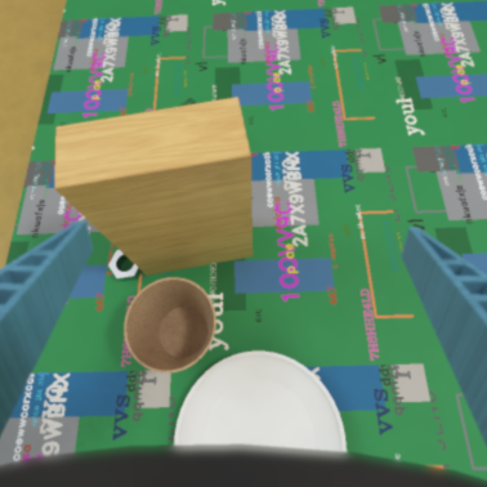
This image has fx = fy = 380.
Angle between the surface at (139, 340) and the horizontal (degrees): 79 degrees
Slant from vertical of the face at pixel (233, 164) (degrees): 1 degree
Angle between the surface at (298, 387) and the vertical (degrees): 67 degrees
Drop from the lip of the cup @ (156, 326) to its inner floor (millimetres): 69 millimetres
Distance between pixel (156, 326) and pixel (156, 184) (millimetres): 204 millimetres
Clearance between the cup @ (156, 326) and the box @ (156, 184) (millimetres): 27 millimetres
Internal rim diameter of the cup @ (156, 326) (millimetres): 78 millimetres
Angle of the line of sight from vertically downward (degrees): 19 degrees
